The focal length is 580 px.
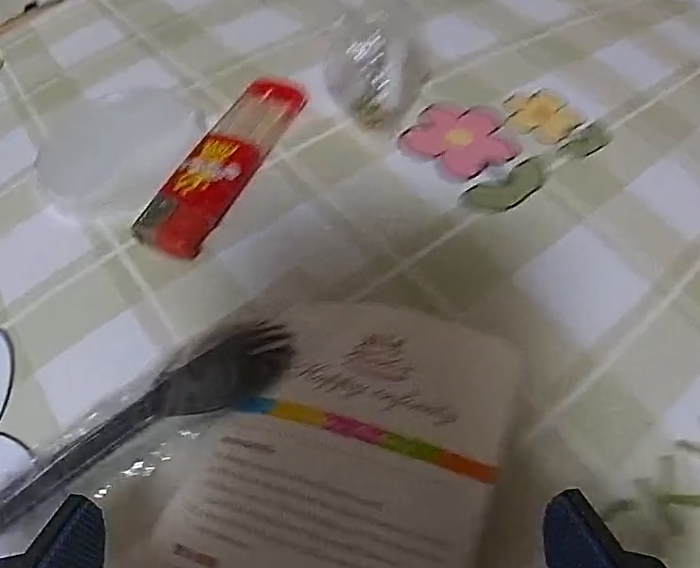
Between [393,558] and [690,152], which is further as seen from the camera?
[690,152]

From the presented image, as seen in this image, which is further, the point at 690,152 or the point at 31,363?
the point at 690,152

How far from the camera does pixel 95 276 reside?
0.172 metres

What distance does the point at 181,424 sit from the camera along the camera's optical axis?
0.144 m

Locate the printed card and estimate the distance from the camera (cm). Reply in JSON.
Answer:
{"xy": [330, 508], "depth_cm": 11.8}

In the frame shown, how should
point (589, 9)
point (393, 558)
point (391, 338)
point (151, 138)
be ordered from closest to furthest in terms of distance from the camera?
point (393, 558) → point (391, 338) → point (151, 138) → point (589, 9)

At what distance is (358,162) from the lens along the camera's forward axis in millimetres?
198

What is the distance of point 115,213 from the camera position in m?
0.186

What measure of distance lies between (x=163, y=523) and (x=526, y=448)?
92mm

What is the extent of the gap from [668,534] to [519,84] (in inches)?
7.08

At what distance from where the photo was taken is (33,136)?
21.4cm

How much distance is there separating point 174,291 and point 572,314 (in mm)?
119

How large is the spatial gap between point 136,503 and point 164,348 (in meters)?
0.045

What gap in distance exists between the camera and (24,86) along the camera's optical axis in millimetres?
238

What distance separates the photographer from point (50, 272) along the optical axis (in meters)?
0.173

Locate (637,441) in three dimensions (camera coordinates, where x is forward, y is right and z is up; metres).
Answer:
(0.140, 0.079, -0.041)

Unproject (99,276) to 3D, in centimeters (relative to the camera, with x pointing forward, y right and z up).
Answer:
(17.1, -7.9, 0.4)

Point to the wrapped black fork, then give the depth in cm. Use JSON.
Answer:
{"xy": [135, 422], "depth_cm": 14.4}

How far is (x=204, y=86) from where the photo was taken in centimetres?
22.6
